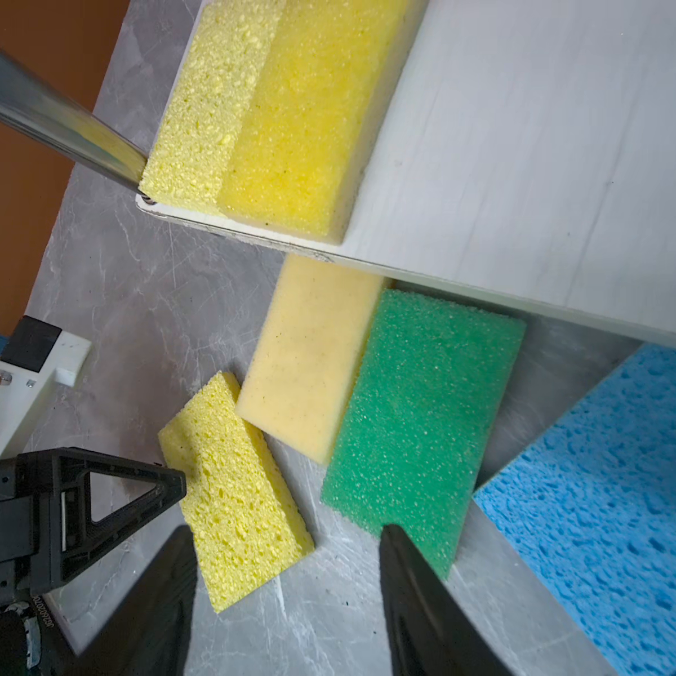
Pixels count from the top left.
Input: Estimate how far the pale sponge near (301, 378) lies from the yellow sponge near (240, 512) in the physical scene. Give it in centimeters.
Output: about 8.9 centimeters
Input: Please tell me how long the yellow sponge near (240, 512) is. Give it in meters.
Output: about 0.120 meters
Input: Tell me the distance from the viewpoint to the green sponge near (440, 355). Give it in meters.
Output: about 0.187 meters
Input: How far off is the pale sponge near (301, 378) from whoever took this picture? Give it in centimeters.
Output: about 22.8 centimeters
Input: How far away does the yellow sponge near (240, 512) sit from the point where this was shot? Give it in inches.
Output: about 9.4 inches
